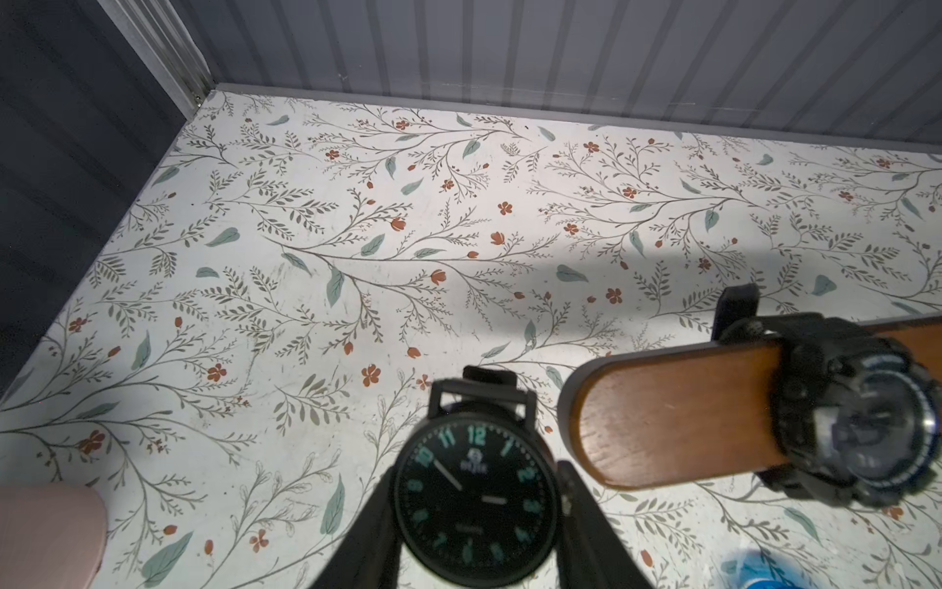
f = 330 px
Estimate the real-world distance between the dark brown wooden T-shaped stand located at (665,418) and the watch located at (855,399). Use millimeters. 56 millimeters
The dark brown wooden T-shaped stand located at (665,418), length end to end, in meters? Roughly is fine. 0.08 meters
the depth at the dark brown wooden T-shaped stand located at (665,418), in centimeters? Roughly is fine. 12 centimeters
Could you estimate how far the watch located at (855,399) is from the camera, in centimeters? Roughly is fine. 11 centimeters
